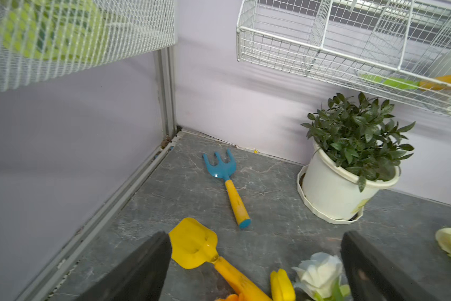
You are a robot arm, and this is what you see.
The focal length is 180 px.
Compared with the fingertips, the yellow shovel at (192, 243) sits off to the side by 9.8 cm left.
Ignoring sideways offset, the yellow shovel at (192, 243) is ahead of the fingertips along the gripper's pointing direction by 12.8 cm.
